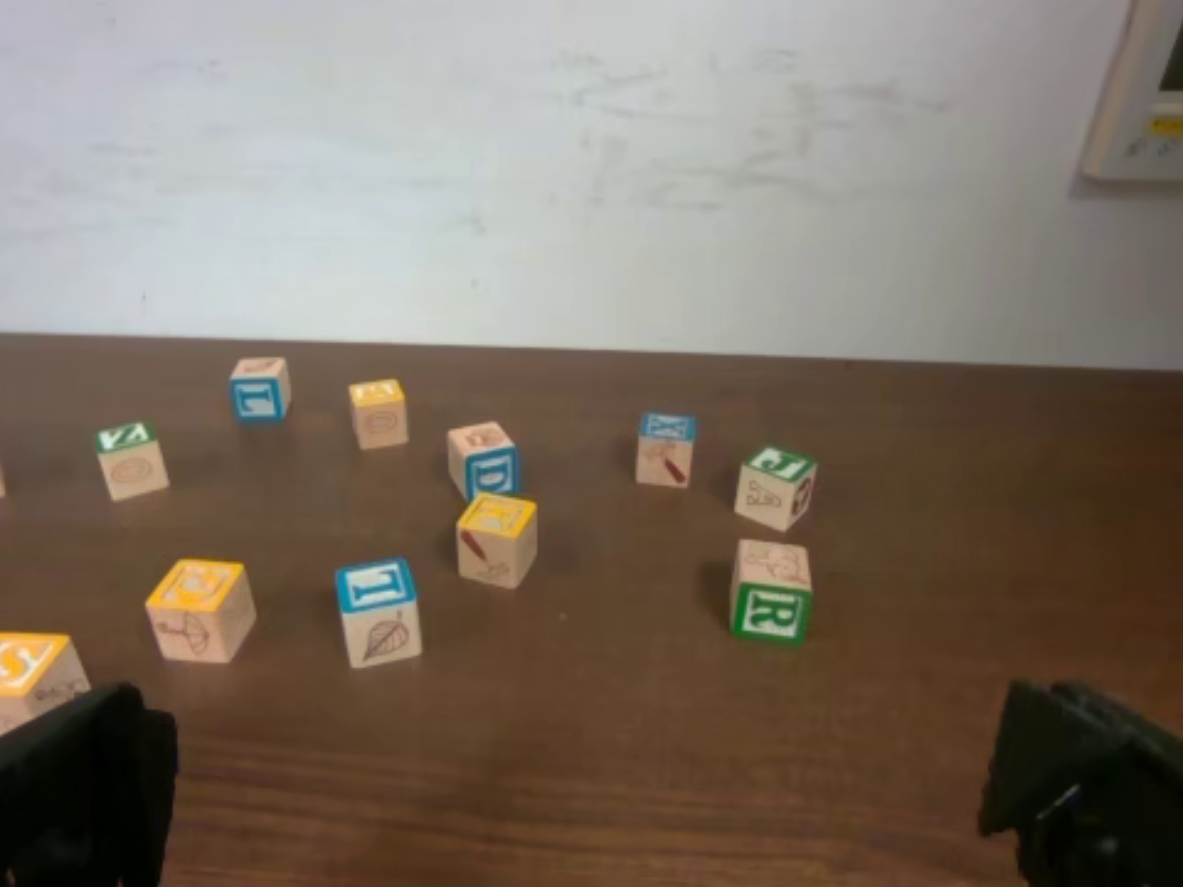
Which way, right or left, should the blue-faced cube at (x=378, y=592) be shifted to be centred horizontally in the image?
=> Right
Is the width of the blue-faced cube at (x=378, y=592) shorter than 0.4 in?
=> No
To get to the blue-faced cube at (x=378, y=592), must the pale block at (x=20, y=676) move right or left in the picture?
=> Right
